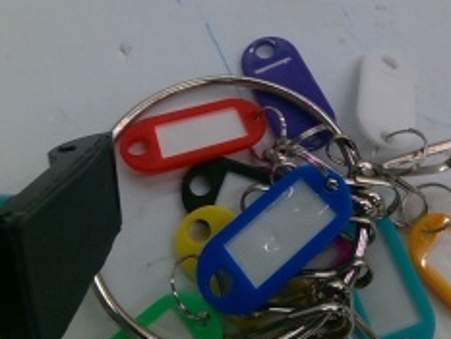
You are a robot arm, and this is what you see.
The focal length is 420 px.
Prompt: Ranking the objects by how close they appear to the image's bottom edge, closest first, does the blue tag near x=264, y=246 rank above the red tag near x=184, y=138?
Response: Yes.

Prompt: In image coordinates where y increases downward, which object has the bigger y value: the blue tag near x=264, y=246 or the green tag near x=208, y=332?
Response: The green tag.

